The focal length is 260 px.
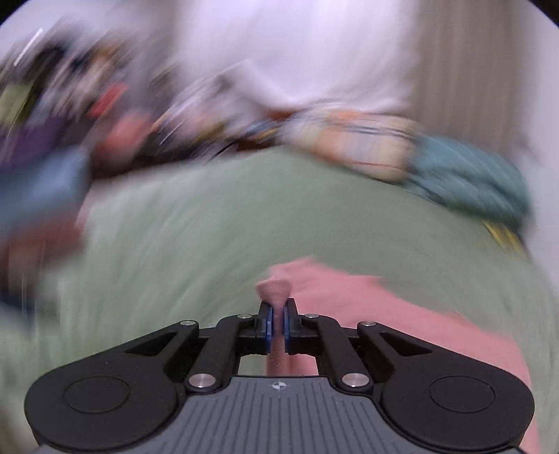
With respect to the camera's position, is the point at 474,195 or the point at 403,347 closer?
the point at 403,347

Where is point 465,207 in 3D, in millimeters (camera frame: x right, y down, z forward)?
(856, -165, 968)

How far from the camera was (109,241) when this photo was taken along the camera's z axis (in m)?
0.367

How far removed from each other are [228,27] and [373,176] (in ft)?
6.203

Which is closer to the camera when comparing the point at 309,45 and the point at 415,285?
the point at 415,285

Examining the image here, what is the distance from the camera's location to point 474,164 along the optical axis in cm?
100.2

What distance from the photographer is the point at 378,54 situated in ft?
4.199

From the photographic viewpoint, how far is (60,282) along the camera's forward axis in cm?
26.3

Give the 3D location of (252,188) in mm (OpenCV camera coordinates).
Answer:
(-75, -150, 690)

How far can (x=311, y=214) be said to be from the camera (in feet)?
1.975

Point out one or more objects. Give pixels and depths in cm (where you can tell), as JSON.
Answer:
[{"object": "green blanket", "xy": [210, 227], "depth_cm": 46.7}, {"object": "pink cloth", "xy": [402, 314]}]

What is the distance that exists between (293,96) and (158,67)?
4.963 ft

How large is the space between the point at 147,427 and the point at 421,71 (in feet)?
5.954

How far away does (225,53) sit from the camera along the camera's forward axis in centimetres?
177.6

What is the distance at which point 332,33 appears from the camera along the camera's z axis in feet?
4.438

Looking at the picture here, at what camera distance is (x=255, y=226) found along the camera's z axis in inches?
19.83

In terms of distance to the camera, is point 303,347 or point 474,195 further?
point 474,195

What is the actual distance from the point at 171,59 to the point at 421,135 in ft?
7.887
